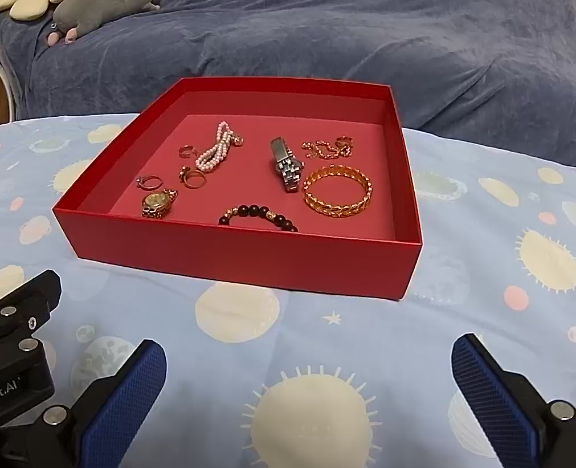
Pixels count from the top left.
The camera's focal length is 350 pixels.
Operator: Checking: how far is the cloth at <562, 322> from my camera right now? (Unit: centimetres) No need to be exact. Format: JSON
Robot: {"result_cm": 19}
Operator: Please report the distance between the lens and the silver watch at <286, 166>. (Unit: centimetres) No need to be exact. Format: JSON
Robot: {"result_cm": 29}
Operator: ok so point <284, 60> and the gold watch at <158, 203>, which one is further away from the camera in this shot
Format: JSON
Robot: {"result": "point <284, 60>"}
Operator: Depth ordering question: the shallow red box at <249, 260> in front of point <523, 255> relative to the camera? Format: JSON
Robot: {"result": true}
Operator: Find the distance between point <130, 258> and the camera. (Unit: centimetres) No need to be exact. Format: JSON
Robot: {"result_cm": 22}
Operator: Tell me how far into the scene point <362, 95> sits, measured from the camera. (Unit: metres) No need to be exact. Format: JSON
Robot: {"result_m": 0.35}
